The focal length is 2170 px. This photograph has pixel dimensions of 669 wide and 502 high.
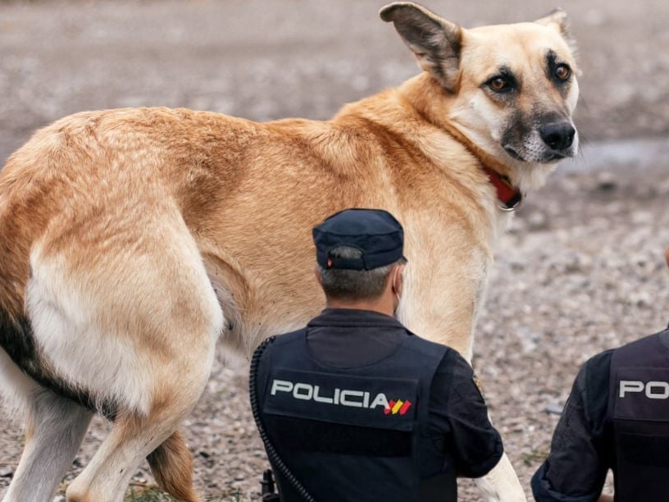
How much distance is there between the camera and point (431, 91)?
31.9 feet

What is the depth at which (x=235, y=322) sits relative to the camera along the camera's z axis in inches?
341

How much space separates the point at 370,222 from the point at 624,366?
884 millimetres

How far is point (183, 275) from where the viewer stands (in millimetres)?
7788

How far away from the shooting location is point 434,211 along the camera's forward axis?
29.8 ft

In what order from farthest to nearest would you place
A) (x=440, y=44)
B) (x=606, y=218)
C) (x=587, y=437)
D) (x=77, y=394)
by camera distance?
(x=606, y=218) → (x=440, y=44) → (x=77, y=394) → (x=587, y=437)

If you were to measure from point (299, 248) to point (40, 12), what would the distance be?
1803 cm

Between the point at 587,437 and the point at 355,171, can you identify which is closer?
the point at 587,437

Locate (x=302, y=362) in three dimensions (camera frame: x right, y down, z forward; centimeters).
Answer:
(-9, 32, 626)

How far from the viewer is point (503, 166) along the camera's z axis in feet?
31.1

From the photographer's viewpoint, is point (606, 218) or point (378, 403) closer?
point (378, 403)

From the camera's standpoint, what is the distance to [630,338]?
13.3 meters

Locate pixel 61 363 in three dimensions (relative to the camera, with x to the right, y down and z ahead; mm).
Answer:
(-974, 401, 7736)

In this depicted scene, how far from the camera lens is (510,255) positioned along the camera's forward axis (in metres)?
15.8

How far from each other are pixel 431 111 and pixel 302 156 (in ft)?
2.98

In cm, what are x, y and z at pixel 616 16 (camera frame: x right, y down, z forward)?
(347, -288, 2671)

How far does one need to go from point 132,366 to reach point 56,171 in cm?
76

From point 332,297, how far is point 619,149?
1412 centimetres

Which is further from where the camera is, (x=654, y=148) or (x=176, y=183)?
(x=654, y=148)

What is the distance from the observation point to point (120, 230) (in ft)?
25.4

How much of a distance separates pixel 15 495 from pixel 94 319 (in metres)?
0.91

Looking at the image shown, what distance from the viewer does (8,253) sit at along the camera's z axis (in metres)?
7.63

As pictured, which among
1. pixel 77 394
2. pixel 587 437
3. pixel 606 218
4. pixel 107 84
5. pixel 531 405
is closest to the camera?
pixel 587 437
